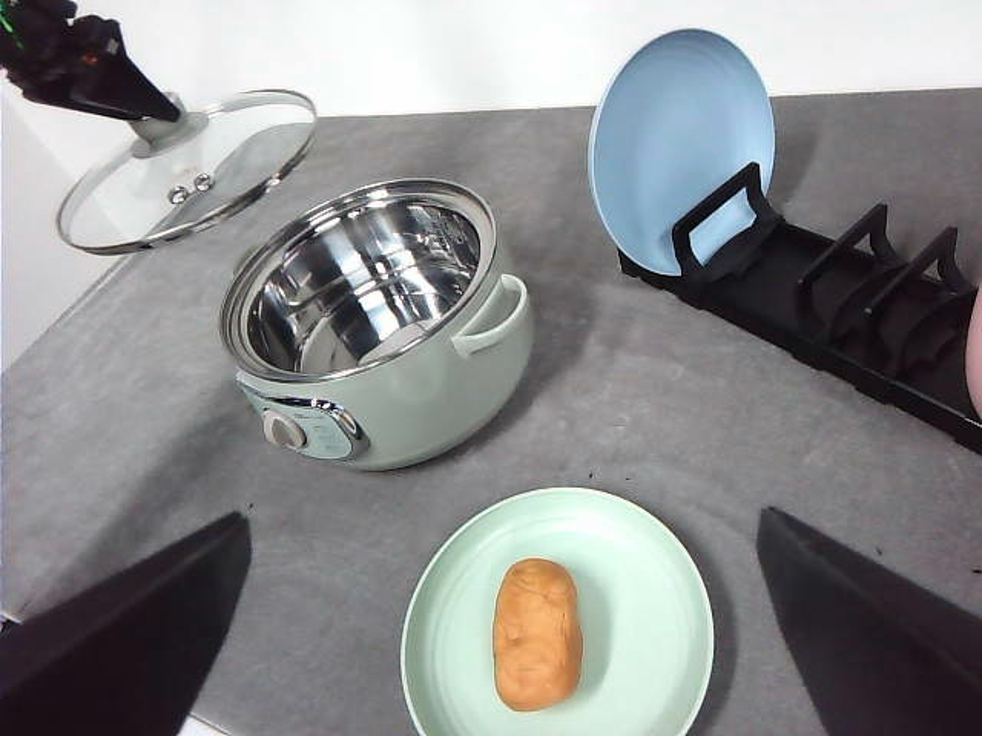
<question>Hey, how wide's the steamer located at (376, 322)?
A) 10 centimetres
B) 22 centimetres
C) 47 centimetres</question>
<answer>B</answer>
